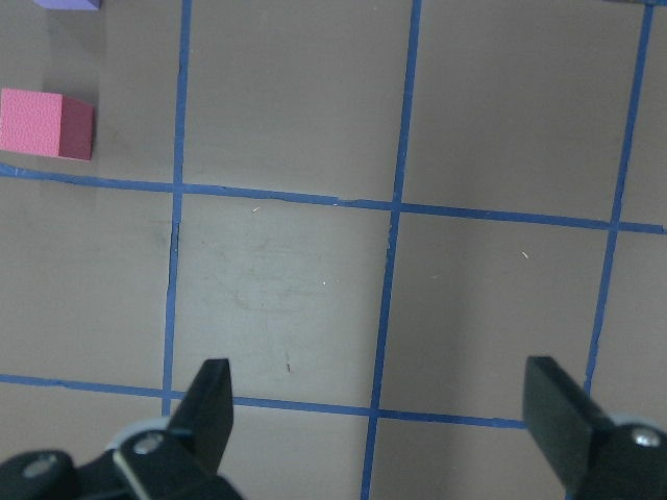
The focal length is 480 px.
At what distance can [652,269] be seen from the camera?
490 millimetres

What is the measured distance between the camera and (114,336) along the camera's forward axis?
1.634 feet

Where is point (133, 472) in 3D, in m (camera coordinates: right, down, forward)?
(-0.036, 0.039, 0.084)

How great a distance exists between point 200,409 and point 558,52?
488mm

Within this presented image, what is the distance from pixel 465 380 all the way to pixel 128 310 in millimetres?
357

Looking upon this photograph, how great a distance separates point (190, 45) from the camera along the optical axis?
18.18 inches

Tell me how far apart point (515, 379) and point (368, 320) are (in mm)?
168

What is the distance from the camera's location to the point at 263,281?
49.1cm

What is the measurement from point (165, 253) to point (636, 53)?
0.504 m

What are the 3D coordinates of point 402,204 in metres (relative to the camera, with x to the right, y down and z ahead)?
(0.064, -0.044, 0.479)

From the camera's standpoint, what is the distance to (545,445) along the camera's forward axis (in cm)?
12.0

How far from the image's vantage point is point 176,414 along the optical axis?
10.7cm

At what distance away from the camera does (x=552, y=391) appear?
116 millimetres

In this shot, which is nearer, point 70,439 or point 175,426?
point 175,426

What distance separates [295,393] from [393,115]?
30.2 centimetres

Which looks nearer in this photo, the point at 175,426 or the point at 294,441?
the point at 175,426

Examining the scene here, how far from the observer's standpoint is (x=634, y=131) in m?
0.473

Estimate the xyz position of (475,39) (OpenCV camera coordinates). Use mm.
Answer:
(132, -202, 463)

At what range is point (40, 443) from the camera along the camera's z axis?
514 mm
